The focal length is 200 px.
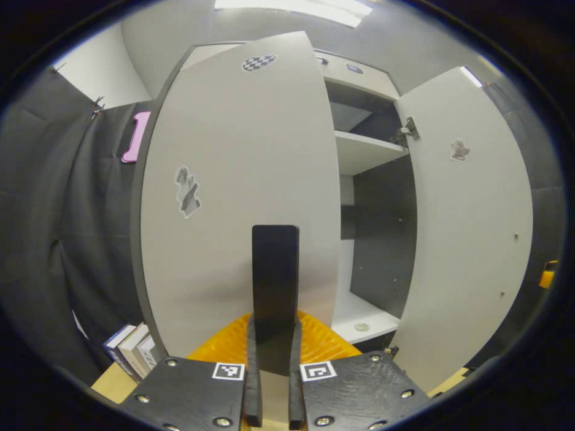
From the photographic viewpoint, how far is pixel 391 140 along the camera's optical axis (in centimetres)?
44.2

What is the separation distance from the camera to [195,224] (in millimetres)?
198

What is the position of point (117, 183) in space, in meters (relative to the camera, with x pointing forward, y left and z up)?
(0.666, 0.806, 0.184)

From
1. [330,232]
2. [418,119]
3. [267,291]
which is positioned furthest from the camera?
[418,119]

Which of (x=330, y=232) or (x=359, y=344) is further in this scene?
(x=359, y=344)

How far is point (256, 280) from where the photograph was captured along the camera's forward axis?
0.123 metres

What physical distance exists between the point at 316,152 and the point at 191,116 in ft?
0.580

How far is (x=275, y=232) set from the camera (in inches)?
5.13

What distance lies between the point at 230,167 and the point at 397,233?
0.441m

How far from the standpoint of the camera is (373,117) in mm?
499

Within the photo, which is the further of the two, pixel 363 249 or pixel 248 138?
pixel 363 249

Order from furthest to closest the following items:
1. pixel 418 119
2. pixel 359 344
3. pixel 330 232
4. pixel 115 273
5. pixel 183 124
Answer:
1. pixel 115 273
2. pixel 359 344
3. pixel 418 119
4. pixel 183 124
5. pixel 330 232

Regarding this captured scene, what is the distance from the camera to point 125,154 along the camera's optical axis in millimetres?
686

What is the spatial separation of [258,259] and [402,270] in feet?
1.448

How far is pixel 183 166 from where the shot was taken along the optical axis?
206 millimetres

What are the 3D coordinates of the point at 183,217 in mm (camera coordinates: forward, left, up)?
(201, 119, -2)

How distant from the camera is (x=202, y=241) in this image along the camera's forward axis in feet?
0.639

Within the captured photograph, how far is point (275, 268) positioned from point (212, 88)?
0.945ft

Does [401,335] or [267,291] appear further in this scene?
[401,335]

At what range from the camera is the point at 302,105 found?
211 millimetres

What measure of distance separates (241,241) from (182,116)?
0.214 m

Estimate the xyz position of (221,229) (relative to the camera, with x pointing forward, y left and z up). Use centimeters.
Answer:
(19.4, 6.8, -1.7)

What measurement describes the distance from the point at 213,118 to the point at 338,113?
461mm
